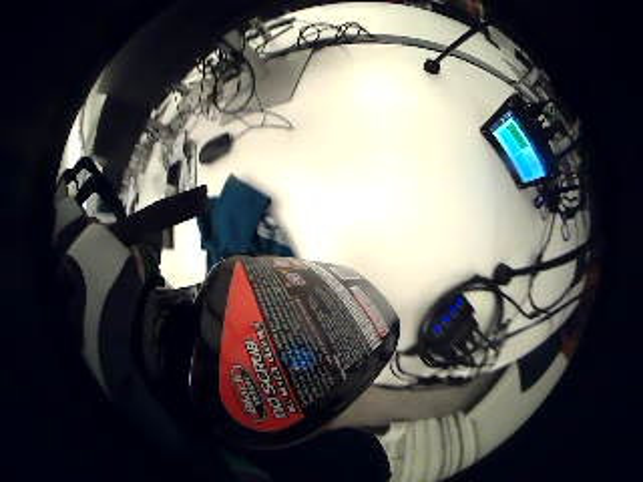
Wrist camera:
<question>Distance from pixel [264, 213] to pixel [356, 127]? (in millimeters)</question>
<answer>204 millimeters</answer>
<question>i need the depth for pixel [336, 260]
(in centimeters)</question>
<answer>22.5 centimeters</answer>
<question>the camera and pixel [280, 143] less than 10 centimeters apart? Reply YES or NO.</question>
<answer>NO</answer>
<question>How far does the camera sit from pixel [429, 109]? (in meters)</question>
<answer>0.173 meters</answer>
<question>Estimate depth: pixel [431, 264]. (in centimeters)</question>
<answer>18.7 centimeters</answer>
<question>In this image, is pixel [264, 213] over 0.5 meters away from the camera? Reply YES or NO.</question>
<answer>NO</answer>
